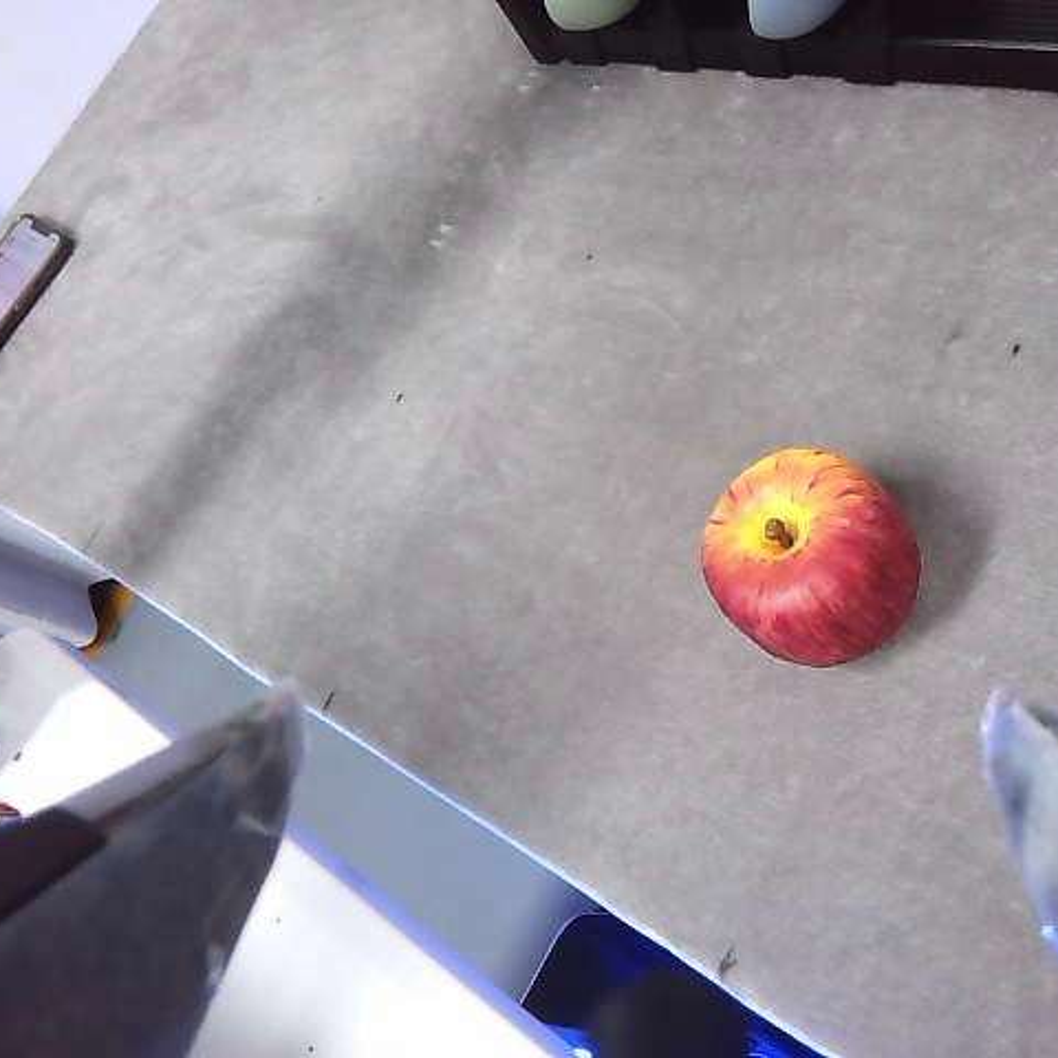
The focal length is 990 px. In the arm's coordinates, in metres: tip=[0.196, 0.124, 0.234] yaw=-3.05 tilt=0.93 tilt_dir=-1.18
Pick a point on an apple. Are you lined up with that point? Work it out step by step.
Apple: pixel (812, 558)
Spot straight below the gripper: (911, 931)
Gap right in the picture ≈ -0.009 m
Gap up in the picture ≈ 0.102 m
Picture right, in the arm's axes = (cos(yaw), sin(yaw)) = (cos(-3.05), sin(-3.05)) = (-0.996, -0.091)
Picture up, in the arm's axes = (-sin(yaw), cos(yaw)) = (0.091, -0.996)
Move = gap right · picture right + gap up · picture up = -0.009 · (-0.996, -0.091) + 0.102 · (0.091, -0.996) = (0.018, -0.101) m
Target = tip + move = (0.196, 0.124) + (0.018, -0.101) = (0.214, 0.023) m
Length of the move = √(0.018² + (-0.101)²) = 0.103 m
Lined up (within 0.02 m)? 0.103 ≥ 0.02, so no
